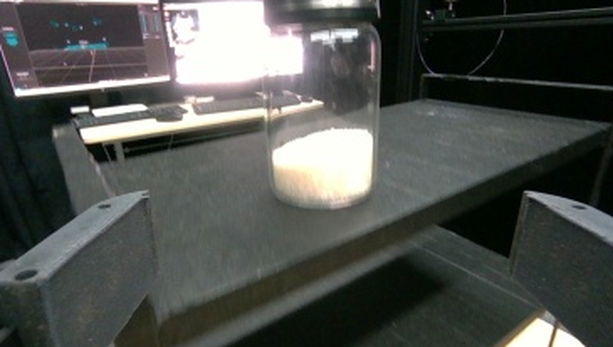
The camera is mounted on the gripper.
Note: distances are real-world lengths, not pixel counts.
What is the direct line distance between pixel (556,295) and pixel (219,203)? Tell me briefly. Between pixel (556,295) and pixel (219,203), the distance is 0.162 m.
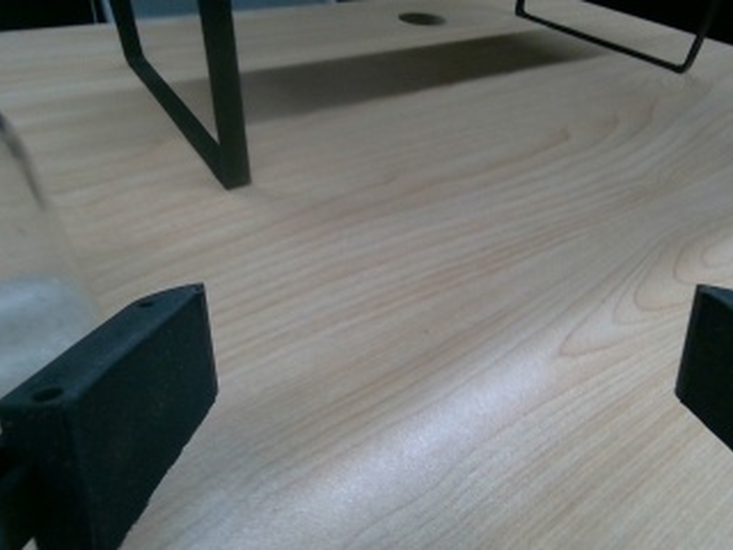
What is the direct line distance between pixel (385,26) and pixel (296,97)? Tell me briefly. Between pixel (385,26) and pixel (296,97), the distance is 0.225 m.
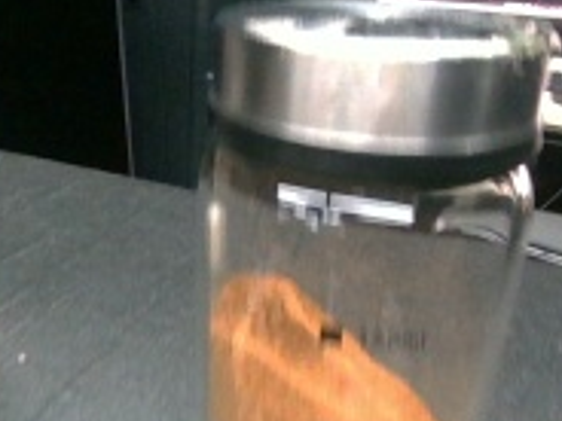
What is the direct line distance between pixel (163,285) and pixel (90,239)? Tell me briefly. Between pixel (163,285) and pixel (90,239), the distance is 0.051 m.
